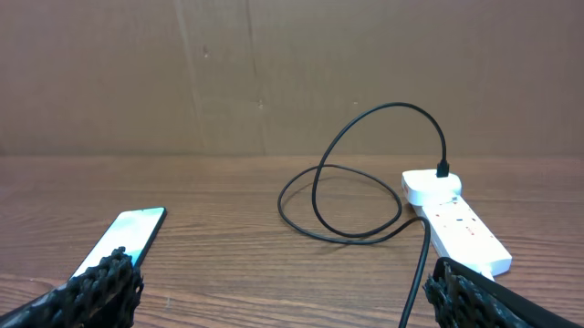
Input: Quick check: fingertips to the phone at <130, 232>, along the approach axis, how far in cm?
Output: 26.7
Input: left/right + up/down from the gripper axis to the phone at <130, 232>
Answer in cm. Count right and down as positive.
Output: -22.8, 19.4
